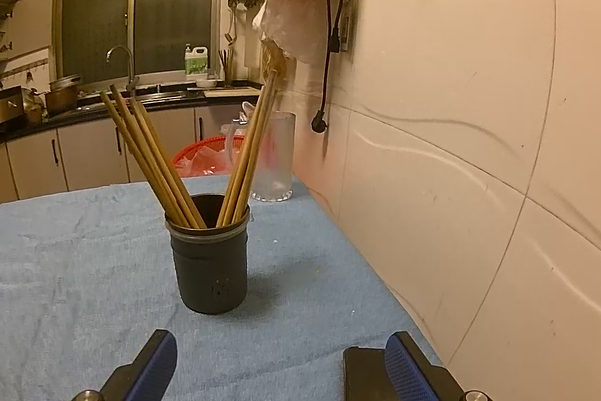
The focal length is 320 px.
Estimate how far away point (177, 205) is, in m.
0.303
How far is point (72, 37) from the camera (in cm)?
144.0
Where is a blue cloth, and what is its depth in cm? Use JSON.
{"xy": [58, 289], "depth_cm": 32.6}
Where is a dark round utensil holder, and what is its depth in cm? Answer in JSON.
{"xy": [211, 258], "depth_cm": 28.3}
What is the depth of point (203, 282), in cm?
29.8
